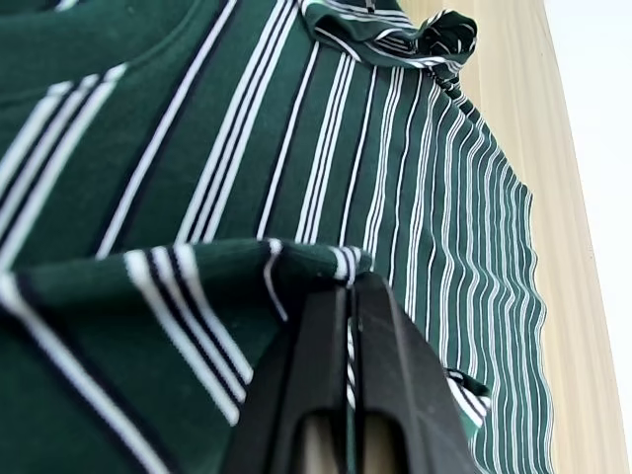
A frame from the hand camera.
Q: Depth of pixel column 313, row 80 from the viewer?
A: Around 167 mm.
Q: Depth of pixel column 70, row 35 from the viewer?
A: Around 93 mm.
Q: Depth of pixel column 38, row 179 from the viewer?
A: Around 84 mm.
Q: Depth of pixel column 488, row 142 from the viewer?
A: Around 336 mm.
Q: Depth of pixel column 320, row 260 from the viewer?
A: Around 96 mm.
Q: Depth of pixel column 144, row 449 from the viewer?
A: Around 82 mm.
